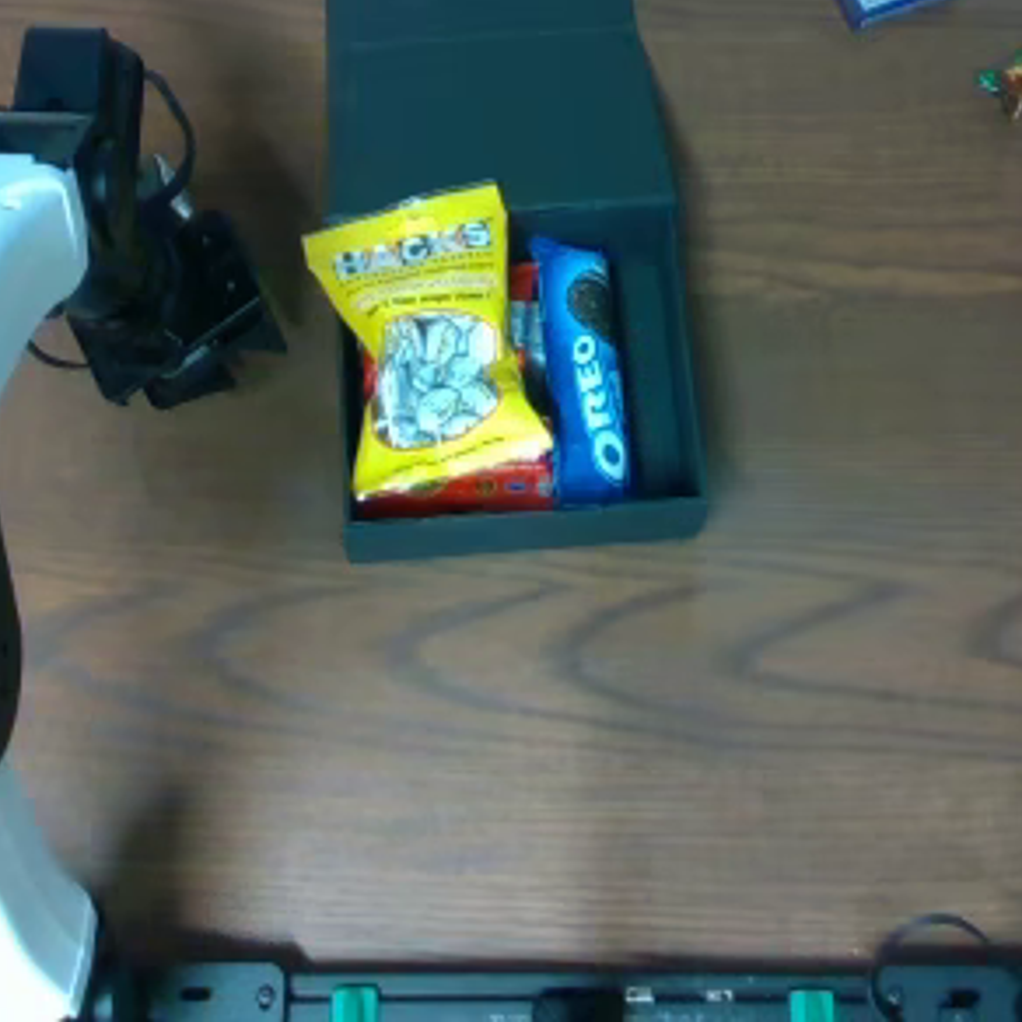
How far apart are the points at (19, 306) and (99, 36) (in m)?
0.195
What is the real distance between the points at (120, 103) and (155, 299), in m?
0.095
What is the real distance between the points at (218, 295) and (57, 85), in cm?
13.7
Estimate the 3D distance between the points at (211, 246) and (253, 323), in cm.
4.5
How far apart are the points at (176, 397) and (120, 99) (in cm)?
16.5
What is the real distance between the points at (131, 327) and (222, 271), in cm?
6.2
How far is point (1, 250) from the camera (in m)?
0.586
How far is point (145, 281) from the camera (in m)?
0.771
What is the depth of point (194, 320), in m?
0.812
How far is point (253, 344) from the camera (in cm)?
83.9
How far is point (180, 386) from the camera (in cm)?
83.9
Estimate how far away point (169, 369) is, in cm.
82.3
